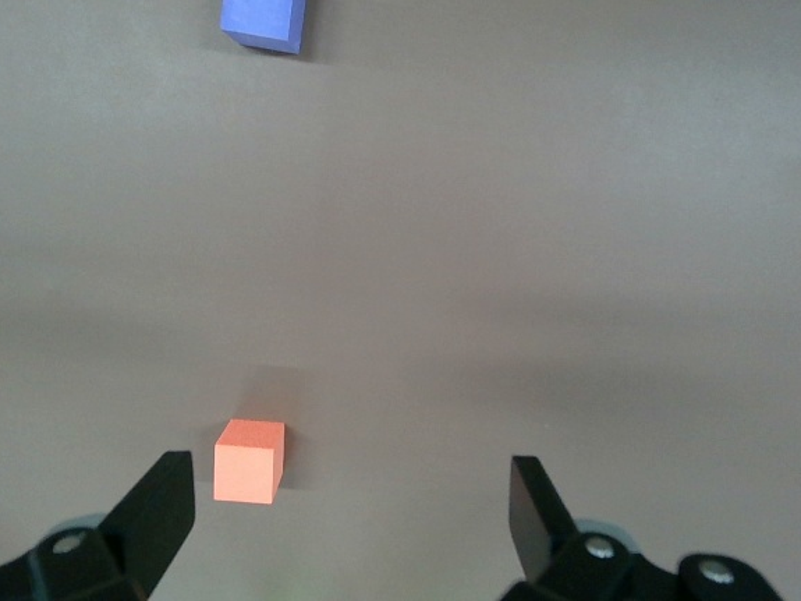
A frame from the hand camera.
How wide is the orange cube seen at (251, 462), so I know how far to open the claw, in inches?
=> My estimate is 2.8 inches.
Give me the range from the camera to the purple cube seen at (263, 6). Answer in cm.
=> About 46.1 centimeters.
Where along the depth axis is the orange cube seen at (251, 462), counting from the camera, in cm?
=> 54.7 centimeters from the camera.
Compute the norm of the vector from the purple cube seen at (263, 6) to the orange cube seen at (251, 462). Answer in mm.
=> Roughly 433 millimeters.
